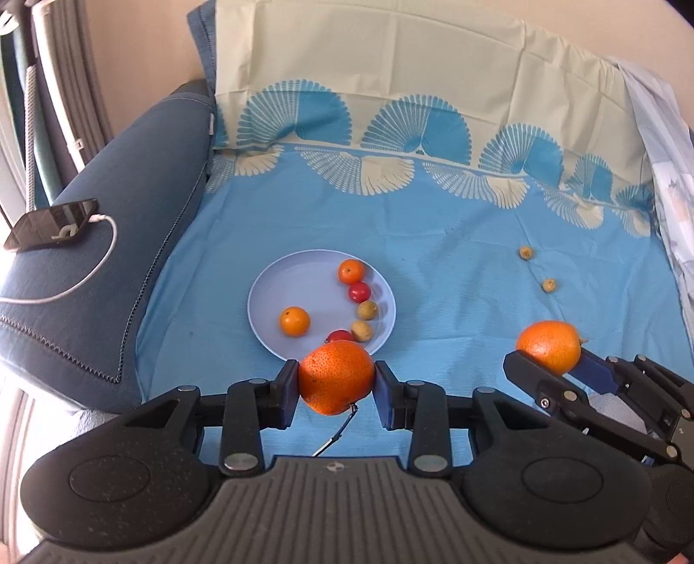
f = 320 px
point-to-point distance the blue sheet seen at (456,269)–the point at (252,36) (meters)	0.611
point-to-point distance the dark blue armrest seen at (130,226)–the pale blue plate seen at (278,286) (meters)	0.224
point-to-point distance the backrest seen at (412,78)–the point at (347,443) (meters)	0.691
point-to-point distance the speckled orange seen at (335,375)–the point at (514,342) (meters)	0.388
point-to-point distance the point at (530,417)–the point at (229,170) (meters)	0.665
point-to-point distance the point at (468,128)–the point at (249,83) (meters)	0.503
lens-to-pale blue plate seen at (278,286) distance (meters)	0.441
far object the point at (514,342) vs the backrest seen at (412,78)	backrest seen at (412,78)
